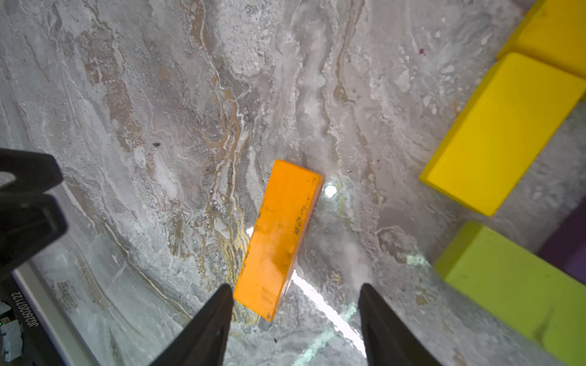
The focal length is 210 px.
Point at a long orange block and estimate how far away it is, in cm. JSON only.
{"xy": [278, 237], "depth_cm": 12.0}
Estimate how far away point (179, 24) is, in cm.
15.4
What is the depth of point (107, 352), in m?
0.19
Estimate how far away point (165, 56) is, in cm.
15.9
